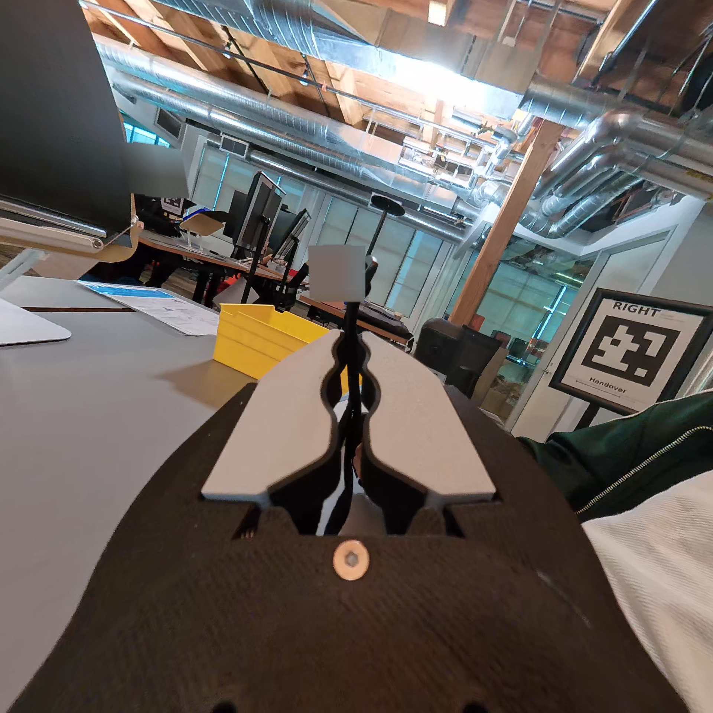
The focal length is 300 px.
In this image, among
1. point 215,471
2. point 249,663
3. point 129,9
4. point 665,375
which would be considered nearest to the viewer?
point 249,663

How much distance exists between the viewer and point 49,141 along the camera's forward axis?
0.327 meters

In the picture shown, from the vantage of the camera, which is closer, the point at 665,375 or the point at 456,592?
the point at 456,592

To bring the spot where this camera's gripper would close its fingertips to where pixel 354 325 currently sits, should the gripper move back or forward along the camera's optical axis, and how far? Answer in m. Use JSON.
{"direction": "back", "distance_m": 0.022}

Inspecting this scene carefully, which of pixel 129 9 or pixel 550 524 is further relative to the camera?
pixel 129 9

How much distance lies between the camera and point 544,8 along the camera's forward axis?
2268mm

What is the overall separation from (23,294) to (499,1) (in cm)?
370.8

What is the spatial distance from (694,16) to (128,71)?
23.414 feet

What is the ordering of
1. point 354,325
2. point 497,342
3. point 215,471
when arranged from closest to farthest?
1. point 215,471
2. point 354,325
3. point 497,342

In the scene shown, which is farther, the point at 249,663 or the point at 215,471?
the point at 215,471

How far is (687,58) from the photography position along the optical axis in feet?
7.228

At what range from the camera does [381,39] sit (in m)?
2.188

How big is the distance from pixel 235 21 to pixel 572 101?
109.36 inches

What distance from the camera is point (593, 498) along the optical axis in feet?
1.189

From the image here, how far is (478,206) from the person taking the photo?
14.691 ft

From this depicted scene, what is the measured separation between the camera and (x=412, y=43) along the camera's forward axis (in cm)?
216.5

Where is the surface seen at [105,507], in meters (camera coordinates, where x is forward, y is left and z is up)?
(0.216, 0.181, -0.109)

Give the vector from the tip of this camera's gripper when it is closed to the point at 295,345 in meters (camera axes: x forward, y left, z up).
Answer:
(0.351, 0.100, 0.008)

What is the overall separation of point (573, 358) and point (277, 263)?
436.5 cm

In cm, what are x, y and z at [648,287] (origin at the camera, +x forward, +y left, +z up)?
(248.3, -242.1, 57.2)

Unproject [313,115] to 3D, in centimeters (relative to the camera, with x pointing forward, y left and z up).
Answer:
(441.3, 63.3, 355.8)

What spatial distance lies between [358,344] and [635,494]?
0.408 m

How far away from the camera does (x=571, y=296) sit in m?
4.893

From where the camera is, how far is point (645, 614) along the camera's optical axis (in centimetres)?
21.3

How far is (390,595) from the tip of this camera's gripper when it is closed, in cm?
10.9

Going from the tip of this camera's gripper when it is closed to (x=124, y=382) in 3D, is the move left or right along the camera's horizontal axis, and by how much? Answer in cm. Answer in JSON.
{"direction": "left", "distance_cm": 28.4}
